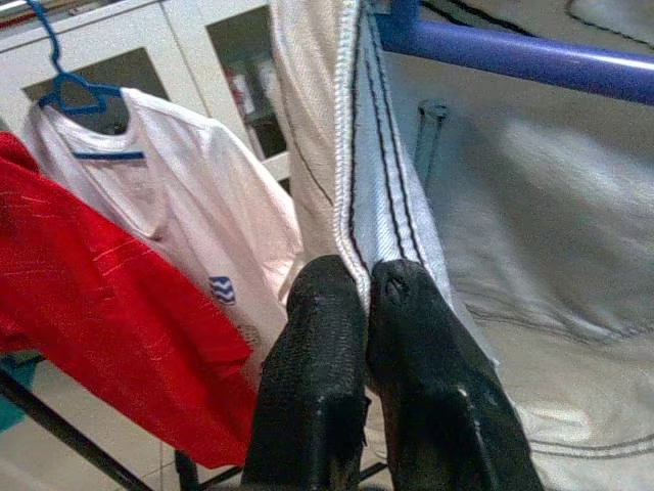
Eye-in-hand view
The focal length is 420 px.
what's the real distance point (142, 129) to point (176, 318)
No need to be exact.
20 centimeters
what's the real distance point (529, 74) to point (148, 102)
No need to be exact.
36 centimeters
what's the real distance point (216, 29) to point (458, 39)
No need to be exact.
85 centimeters
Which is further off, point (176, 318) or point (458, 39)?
point (176, 318)
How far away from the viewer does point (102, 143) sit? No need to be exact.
45 centimeters
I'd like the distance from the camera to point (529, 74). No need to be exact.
12 centimeters
